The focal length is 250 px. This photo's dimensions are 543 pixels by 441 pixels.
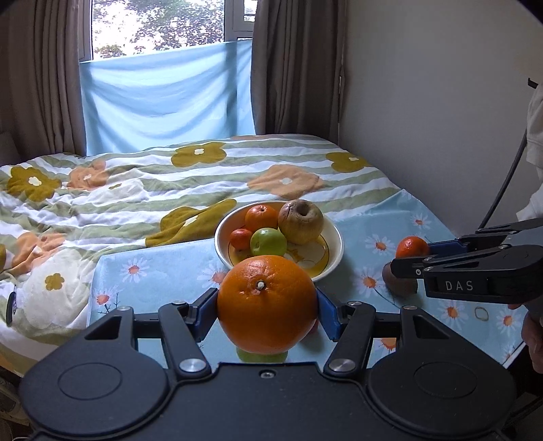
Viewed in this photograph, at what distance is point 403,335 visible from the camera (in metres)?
0.074

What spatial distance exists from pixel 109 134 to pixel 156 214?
3.271ft

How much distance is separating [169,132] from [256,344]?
1.613 metres

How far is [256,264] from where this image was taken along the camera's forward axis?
132 millimetres

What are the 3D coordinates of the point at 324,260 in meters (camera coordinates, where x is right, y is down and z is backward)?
(0.089, 0.039, -0.386)

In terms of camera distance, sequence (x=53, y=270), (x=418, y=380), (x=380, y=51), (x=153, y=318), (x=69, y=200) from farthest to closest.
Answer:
(x=380, y=51), (x=69, y=200), (x=53, y=270), (x=153, y=318), (x=418, y=380)

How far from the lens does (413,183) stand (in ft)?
3.366

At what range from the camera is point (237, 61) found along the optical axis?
1.300 m

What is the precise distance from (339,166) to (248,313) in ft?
3.558

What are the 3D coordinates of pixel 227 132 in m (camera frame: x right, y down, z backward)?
(-0.266, -0.684, -1.573)

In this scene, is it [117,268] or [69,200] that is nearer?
[117,268]

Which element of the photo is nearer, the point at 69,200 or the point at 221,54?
the point at 69,200

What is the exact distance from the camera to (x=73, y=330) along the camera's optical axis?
45.6cm

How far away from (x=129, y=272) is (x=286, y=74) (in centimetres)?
141.3

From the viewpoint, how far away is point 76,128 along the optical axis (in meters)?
1.122

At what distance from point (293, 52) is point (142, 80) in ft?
3.012

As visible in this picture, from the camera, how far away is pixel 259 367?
0.062 m

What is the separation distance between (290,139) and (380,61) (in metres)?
0.679

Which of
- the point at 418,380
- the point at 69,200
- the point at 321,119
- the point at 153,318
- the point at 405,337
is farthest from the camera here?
the point at 321,119

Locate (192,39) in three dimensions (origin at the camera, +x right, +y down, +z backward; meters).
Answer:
(-0.456, -1.191, -1.146)

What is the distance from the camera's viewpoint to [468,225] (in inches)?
29.95

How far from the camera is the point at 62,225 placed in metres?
0.737

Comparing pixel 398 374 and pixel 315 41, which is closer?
pixel 398 374
